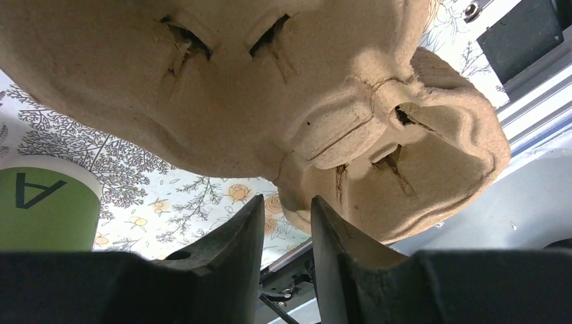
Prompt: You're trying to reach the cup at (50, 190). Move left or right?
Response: left

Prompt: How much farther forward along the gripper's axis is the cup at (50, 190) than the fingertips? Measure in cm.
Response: 1.8 centimeters

